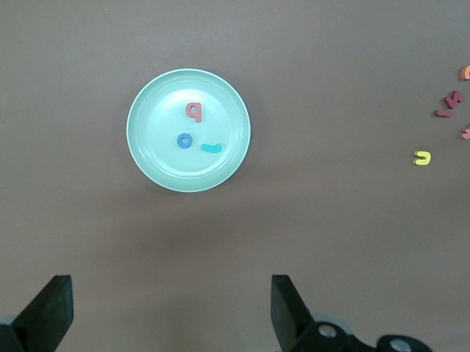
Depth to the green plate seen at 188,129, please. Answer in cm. 55.8 cm or so.
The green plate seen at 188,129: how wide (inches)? About 7.8 in, judging by the image.
